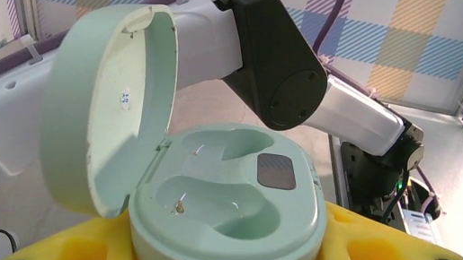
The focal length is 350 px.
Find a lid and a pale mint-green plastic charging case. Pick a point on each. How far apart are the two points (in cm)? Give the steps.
Lid: pixel (110, 90), depth ≈ 7.9 cm
Pale mint-green plastic charging case: pixel (219, 237), depth ≈ 5.9 cm
Difference across the image ≈ 3.5 cm
Depth difference = 7.9 - 5.9 = 2.0 cm
Distance = sqrt(difference across the image^2 + depth difference^2) = sqrt(3.5^2 + 2.0^2) = 4.0 cm
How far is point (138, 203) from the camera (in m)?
0.068
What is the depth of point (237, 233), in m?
0.067
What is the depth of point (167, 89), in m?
0.103
